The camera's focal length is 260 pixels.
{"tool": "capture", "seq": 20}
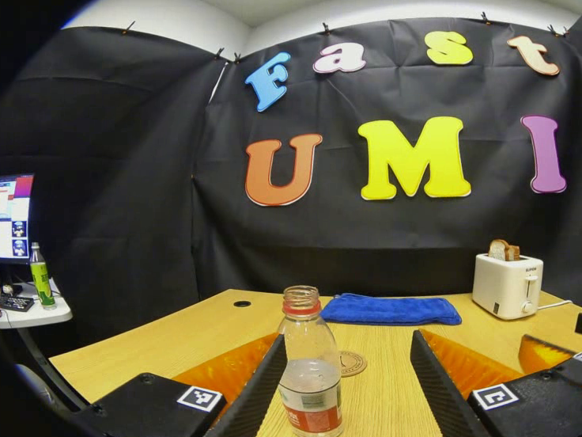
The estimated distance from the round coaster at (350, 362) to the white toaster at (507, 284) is 14.4 in.
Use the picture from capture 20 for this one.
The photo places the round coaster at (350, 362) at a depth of 13.5 in.
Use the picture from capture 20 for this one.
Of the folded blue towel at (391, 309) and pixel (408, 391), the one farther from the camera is the folded blue towel at (391, 309).
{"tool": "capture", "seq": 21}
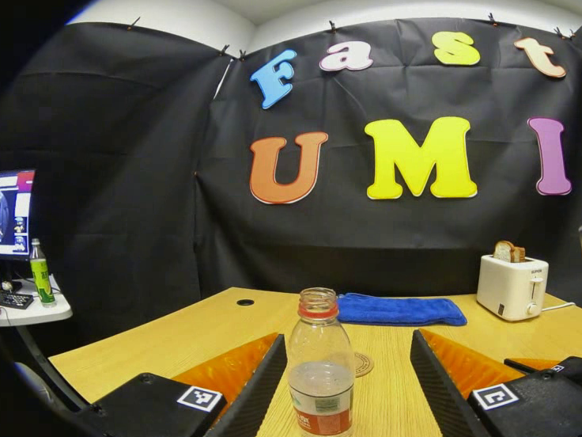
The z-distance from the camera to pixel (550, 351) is 7.8 in.
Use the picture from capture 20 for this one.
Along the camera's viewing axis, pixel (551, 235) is 17.2 in out.
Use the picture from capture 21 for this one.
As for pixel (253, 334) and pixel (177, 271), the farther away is pixel (177, 271).
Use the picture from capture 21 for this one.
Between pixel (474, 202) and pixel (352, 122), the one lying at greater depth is pixel (352, 122).
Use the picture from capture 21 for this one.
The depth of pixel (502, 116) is 20.4 in.
